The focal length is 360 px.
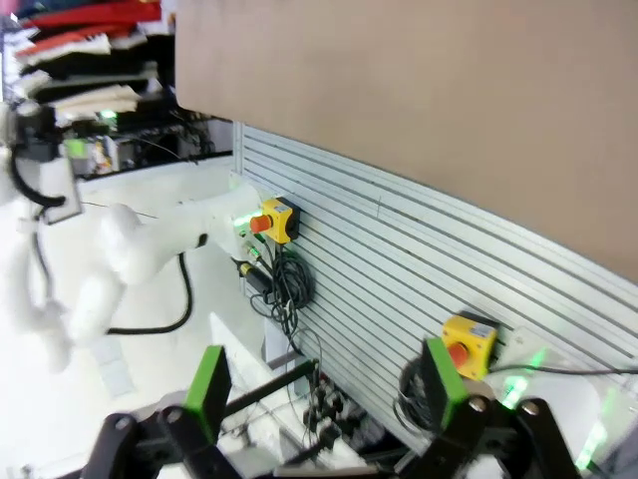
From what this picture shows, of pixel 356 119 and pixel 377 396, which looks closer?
pixel 356 119

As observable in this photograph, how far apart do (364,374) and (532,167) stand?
628 millimetres

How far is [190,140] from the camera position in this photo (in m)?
3.007

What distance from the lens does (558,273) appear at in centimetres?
39.9

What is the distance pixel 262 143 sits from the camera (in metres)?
0.852

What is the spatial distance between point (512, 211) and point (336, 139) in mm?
245

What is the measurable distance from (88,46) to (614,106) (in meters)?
1.895

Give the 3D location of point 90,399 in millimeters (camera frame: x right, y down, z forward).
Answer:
(-1109, 740, 1396)

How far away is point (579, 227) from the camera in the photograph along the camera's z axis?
0.256 m

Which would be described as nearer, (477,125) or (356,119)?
(477,125)

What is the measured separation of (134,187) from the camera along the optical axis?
0.996 meters

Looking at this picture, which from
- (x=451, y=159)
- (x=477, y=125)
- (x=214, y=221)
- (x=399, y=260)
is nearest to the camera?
(x=477, y=125)

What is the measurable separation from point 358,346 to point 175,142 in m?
3.122

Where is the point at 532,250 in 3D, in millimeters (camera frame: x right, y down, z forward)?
(283, 6, 423)

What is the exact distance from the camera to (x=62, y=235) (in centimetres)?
90.4

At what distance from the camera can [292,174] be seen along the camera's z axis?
2.602 ft

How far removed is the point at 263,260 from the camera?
35.32 inches

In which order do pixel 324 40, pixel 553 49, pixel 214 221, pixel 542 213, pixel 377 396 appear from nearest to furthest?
pixel 553 49 → pixel 542 213 → pixel 324 40 → pixel 377 396 → pixel 214 221

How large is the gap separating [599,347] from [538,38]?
1.265ft

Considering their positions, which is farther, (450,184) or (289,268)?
(289,268)

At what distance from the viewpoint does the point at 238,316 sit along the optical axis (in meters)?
1.313

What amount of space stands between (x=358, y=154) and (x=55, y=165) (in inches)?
36.10

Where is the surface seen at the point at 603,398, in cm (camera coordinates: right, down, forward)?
(38.8, 20.7, 35.2)
